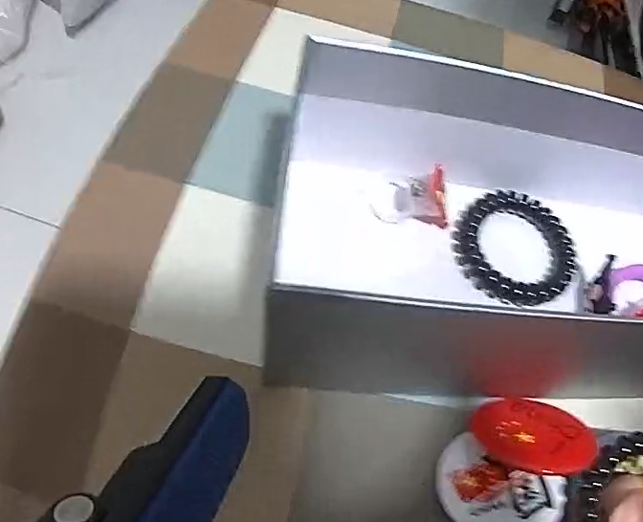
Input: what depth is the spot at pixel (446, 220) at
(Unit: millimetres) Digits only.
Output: 225
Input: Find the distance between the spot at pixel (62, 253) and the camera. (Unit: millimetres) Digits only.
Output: 200
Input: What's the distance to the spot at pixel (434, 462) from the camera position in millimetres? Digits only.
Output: 180
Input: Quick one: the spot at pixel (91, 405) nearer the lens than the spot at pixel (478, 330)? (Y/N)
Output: N
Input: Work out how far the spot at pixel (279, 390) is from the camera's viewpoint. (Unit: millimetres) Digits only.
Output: 187
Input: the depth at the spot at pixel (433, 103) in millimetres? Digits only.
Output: 206
